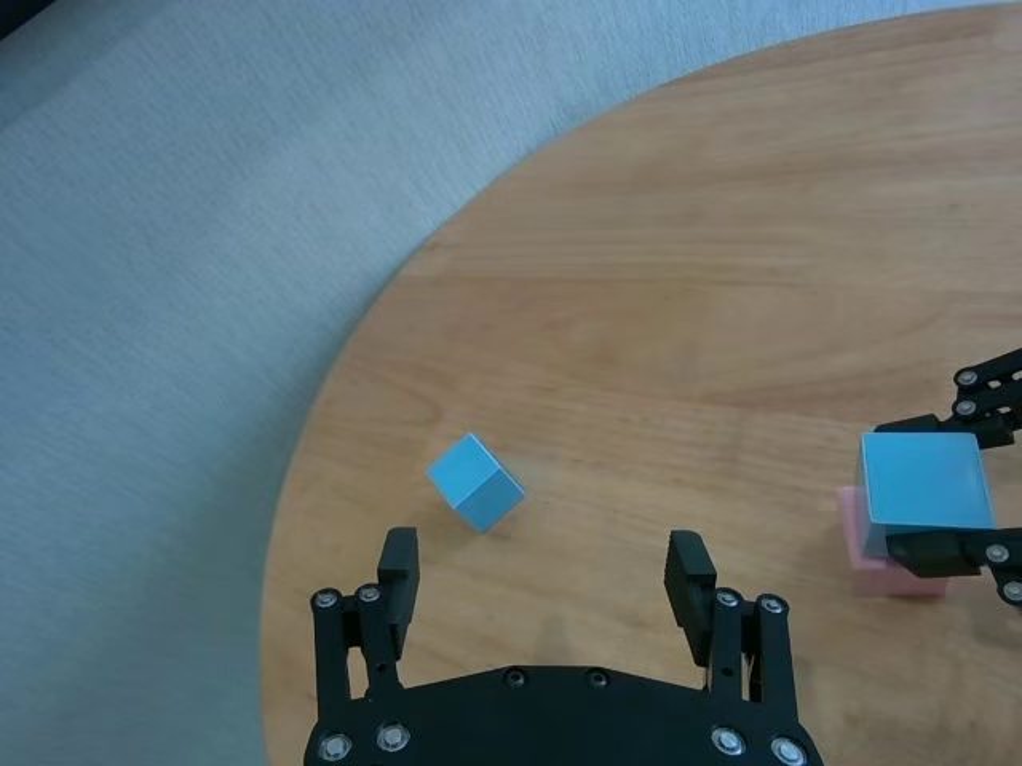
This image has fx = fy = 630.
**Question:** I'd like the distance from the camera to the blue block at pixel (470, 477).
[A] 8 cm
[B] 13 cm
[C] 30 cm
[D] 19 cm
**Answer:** C

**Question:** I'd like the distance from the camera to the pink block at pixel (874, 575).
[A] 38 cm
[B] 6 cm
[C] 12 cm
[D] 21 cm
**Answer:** D

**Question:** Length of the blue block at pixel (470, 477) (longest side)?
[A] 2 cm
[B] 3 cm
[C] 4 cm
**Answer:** C

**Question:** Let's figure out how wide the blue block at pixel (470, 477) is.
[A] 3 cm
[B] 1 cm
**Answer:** A

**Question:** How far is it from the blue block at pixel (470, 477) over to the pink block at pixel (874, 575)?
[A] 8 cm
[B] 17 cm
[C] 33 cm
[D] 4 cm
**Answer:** B

